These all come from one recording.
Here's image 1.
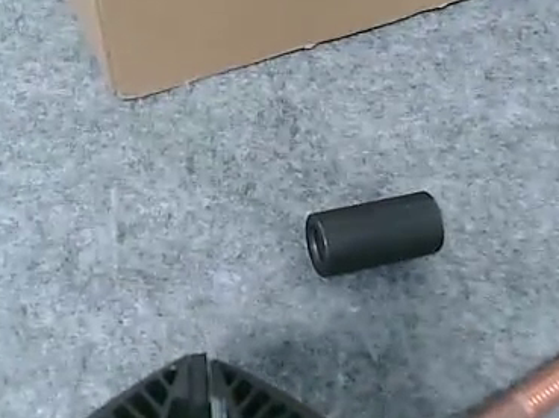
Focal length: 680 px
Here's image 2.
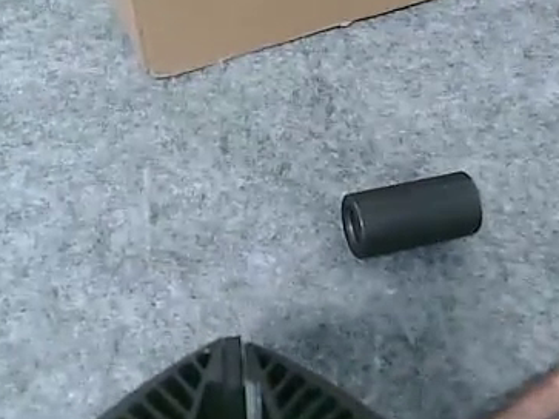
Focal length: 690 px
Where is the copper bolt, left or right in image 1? Right.
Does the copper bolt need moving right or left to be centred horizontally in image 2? Left.
